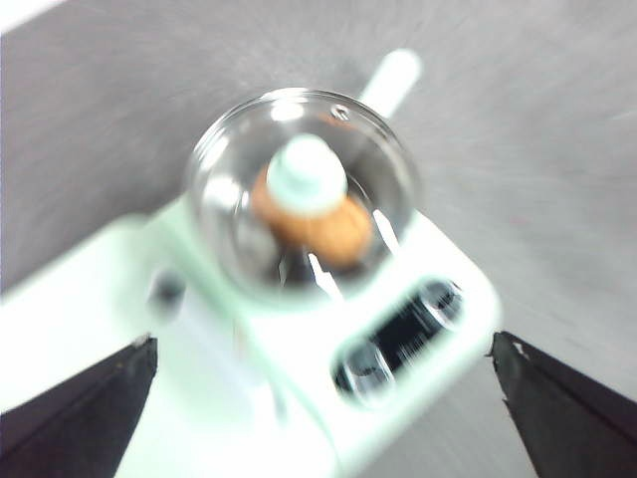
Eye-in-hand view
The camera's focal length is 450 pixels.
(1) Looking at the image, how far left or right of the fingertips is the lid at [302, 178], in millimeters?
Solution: 15 millimeters left
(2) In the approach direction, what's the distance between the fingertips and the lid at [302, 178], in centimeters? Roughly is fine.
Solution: 16 centimeters
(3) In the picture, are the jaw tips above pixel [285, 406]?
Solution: yes
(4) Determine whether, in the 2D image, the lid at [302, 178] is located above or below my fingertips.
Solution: above
